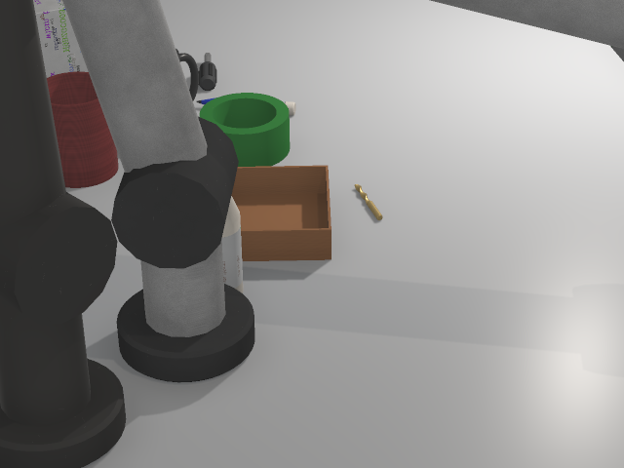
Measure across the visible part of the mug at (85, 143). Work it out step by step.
Real span ≈ 13.3 cm
Edge pixels: (74, 73), (93, 185)
Span in pixels = sqrt((93 - 74)^2 + (185 - 73)^2) = 114 px
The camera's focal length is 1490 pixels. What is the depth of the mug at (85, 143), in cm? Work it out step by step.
Depth = focal length * real span / span in pixels = 1490 * 13.3 / 114 = 173.8 cm
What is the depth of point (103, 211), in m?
1.650
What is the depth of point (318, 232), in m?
1.543
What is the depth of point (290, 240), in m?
1.547
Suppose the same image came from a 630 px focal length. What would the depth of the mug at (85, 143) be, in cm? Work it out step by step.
Depth = focal length * real span / span in pixels = 630 * 13.3 / 114 = 73.5 cm
